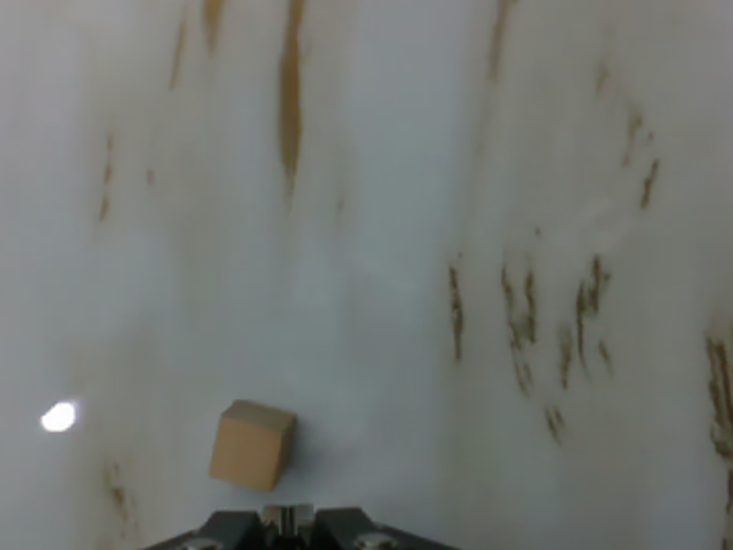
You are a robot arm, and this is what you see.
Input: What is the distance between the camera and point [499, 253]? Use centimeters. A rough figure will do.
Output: 27
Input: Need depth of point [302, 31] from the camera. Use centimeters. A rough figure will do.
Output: 27
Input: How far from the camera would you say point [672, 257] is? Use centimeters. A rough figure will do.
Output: 26
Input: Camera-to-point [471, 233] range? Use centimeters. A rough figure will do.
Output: 27
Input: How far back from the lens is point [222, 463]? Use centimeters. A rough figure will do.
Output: 27
